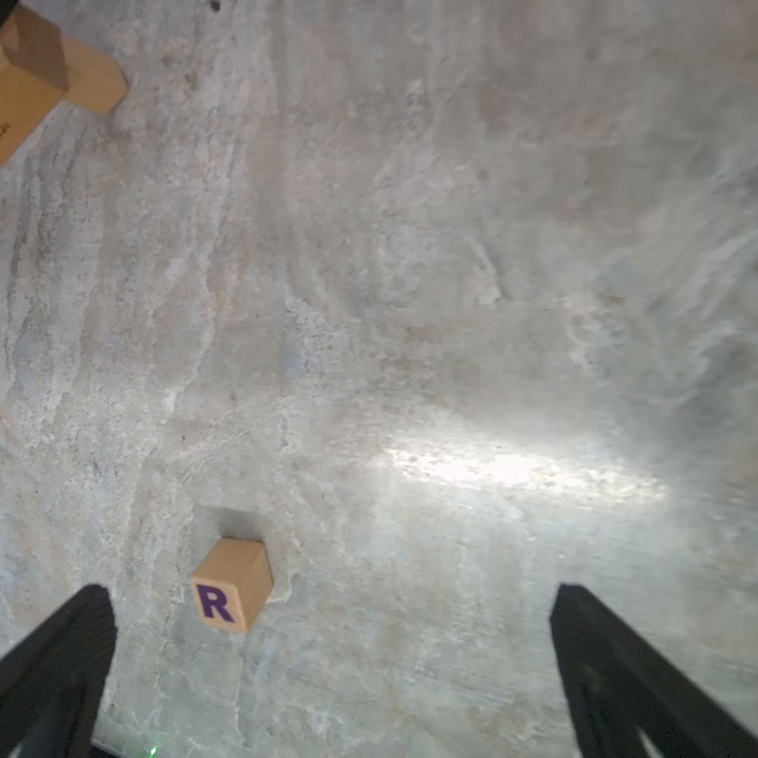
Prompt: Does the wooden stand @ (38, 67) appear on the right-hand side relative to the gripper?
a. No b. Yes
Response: a. No

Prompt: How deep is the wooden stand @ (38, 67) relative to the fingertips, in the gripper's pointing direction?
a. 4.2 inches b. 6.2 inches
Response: a. 4.2 inches

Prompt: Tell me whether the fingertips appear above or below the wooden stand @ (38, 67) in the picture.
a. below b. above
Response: a. below

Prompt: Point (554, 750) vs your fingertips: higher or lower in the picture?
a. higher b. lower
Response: b. lower

